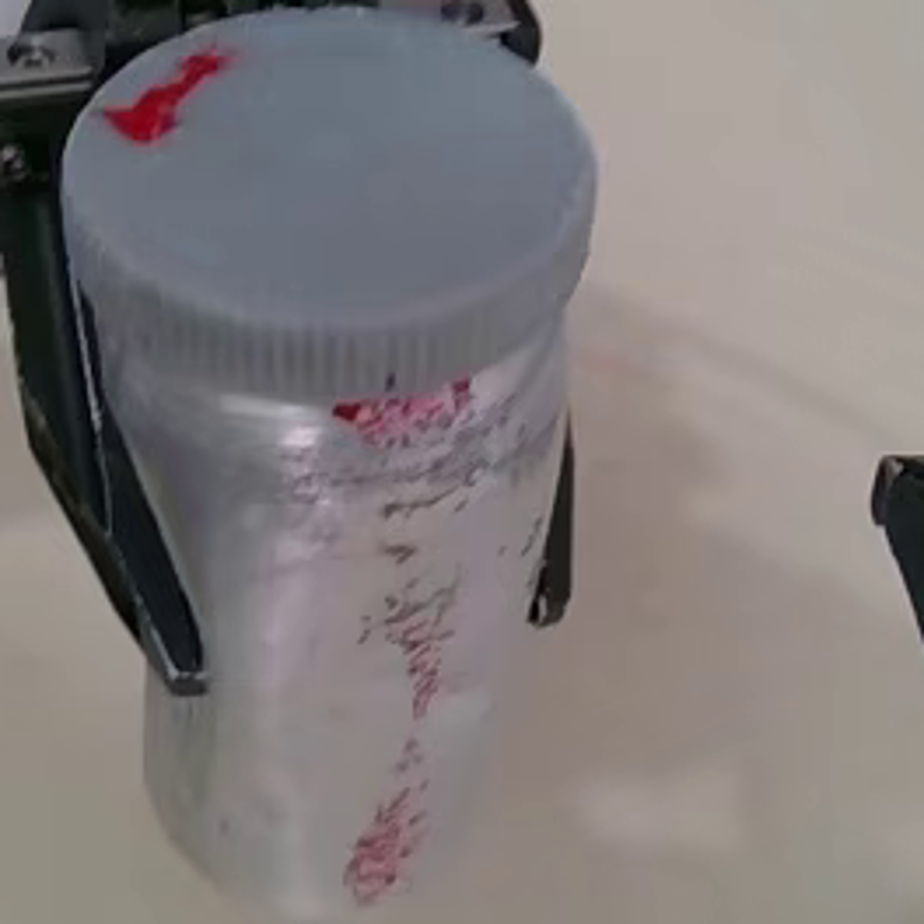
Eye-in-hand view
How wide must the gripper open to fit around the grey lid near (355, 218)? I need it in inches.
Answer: 1.9 inches
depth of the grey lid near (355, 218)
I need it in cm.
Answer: 12.6 centimetres
